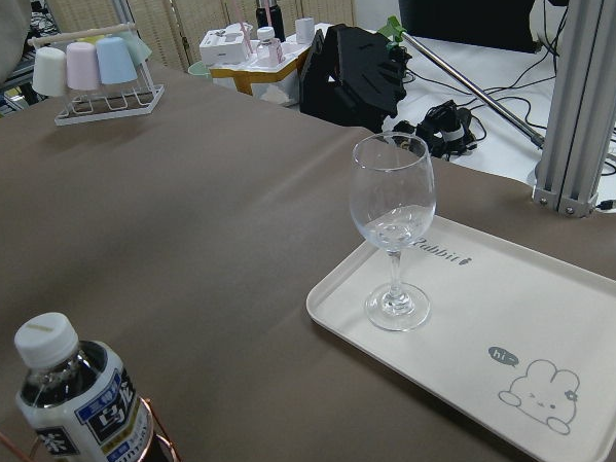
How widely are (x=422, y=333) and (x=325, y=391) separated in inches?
4.55

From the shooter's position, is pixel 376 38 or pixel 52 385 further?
pixel 376 38

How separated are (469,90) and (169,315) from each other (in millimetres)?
803

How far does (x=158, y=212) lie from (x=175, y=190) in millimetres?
57

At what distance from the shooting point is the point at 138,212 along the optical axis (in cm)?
74.5

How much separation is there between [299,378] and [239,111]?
2.149ft

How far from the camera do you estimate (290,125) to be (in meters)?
0.898

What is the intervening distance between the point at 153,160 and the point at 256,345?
496 millimetres

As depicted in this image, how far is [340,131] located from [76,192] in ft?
1.558

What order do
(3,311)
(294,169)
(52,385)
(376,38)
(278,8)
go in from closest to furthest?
(52,385) < (3,311) < (294,169) < (376,38) < (278,8)

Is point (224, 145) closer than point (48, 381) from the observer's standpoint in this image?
No

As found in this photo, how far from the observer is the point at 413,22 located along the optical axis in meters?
1.575

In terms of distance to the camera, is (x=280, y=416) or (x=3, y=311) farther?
(x=3, y=311)

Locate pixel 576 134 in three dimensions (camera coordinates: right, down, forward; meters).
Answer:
(0.300, -0.108, 0.532)

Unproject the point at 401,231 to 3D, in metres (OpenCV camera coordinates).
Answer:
(0.081, 0.000, 0.412)

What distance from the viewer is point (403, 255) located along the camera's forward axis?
581 mm

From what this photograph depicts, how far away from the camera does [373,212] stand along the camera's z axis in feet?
1.328

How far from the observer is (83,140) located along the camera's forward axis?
0.987 meters

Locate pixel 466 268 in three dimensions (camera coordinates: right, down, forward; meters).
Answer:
(0.182, 0.043, 0.550)

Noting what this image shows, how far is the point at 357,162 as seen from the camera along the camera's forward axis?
397 millimetres

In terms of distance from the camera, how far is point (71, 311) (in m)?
0.594

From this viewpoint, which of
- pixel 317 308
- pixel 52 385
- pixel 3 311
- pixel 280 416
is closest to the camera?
pixel 52 385

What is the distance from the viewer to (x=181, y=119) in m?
0.991
